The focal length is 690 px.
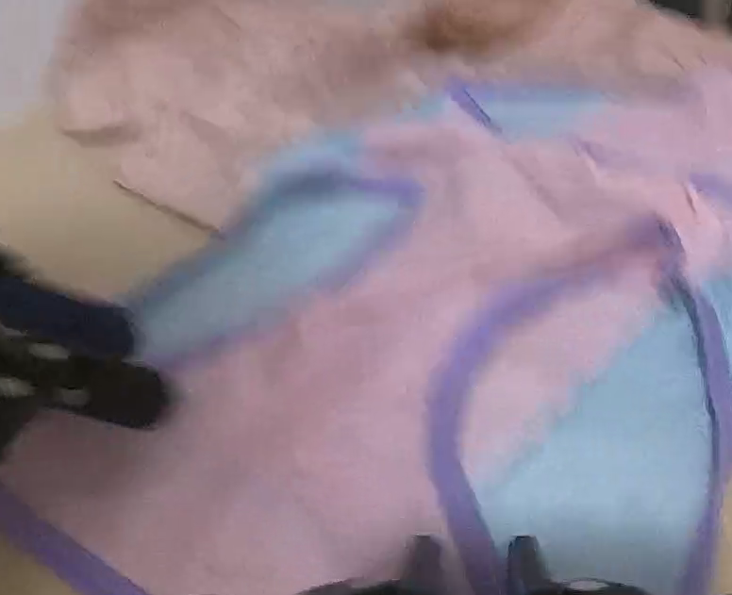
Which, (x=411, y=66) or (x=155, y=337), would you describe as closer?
(x=155, y=337)

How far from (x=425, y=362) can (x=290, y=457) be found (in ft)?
0.197

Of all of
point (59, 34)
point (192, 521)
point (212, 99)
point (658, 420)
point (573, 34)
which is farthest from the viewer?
point (573, 34)

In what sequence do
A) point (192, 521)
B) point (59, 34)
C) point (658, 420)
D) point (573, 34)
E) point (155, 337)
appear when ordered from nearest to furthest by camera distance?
1. point (192, 521)
2. point (658, 420)
3. point (155, 337)
4. point (59, 34)
5. point (573, 34)

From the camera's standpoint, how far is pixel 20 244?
1.121 feet

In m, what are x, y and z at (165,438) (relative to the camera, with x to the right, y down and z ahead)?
(-0.065, 0.043, 0.216)

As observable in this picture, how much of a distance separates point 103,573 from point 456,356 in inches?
5.32

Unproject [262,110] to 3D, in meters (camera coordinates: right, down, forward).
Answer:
(-0.071, -0.125, 0.457)

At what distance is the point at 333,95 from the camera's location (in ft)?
1.610

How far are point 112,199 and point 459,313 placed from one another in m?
0.225

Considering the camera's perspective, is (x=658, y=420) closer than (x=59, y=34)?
Yes

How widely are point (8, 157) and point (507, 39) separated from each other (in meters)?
0.467

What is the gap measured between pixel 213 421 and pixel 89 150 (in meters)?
0.310

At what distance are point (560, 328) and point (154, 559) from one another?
16.3cm

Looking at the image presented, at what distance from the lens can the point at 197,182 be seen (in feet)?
1.217

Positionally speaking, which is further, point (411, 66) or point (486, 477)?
point (411, 66)

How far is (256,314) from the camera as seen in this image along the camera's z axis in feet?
0.885

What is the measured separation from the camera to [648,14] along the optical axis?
65.9 cm

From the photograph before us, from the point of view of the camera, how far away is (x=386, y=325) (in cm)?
25.7

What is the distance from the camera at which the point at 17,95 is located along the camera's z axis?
0.541m

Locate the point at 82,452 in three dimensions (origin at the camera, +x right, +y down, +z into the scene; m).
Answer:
(-0.092, 0.047, 0.210)

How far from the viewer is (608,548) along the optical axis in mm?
175

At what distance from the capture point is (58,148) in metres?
0.467
